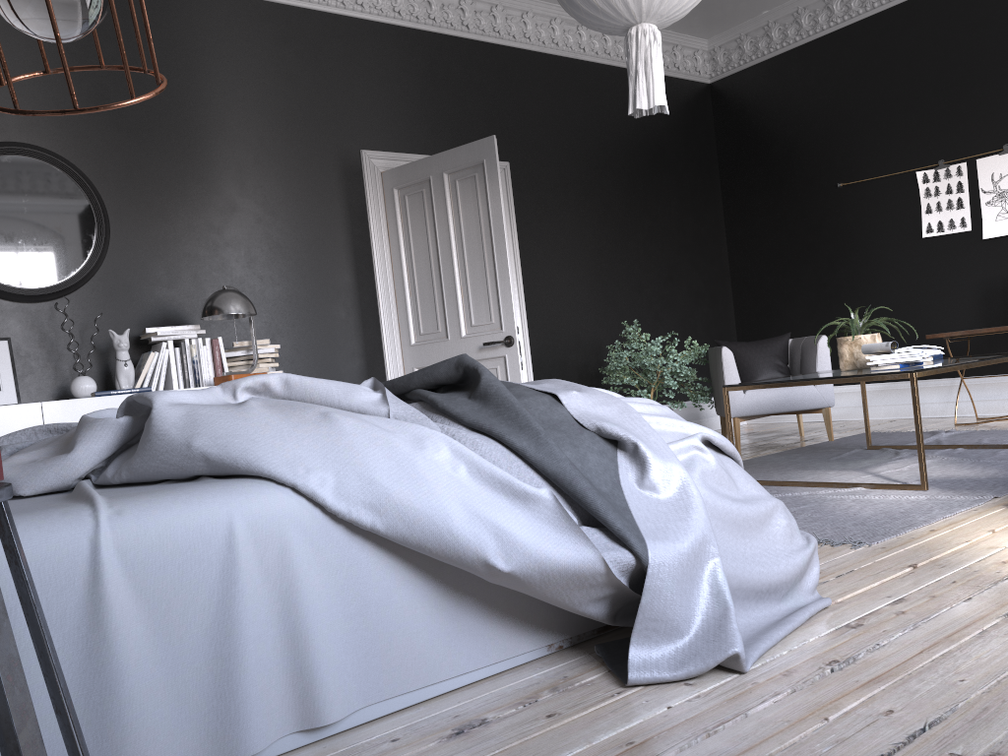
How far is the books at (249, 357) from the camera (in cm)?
557.4
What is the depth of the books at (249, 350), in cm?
559.4
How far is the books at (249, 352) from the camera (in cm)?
558.0
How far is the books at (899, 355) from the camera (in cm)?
449.3
